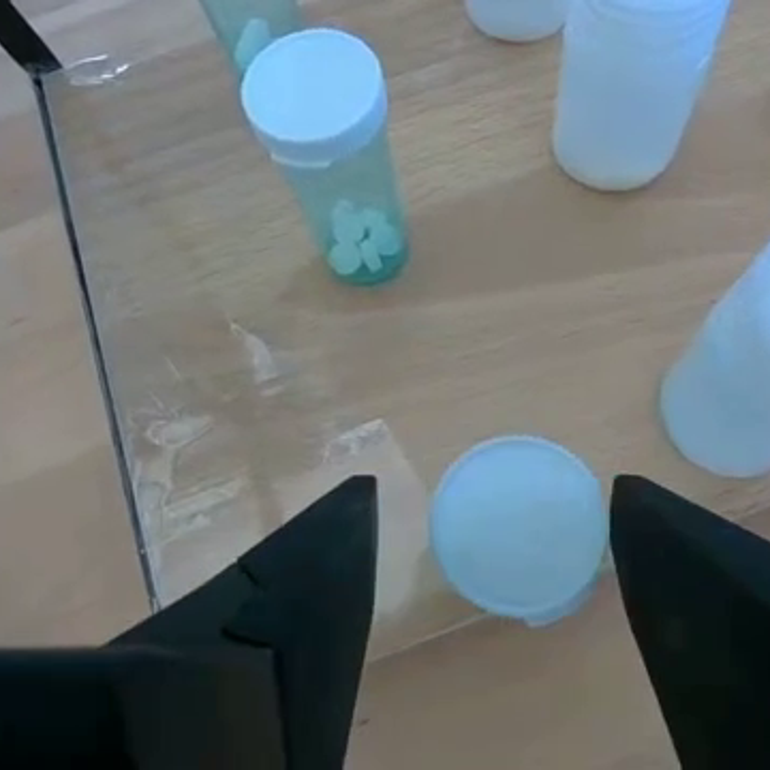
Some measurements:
For a person standing opposite the camera and facing it, which side of the bottle at (638, 41) is the white cap at (315, 88) on from their point of view, left or right?
A: right B: left
A
Suppose something hits the bottle at (638, 41) on the side next to the white cap at (315, 88). Does the bottle at (638, 41) move right or left in the image?
A: left B: right
B
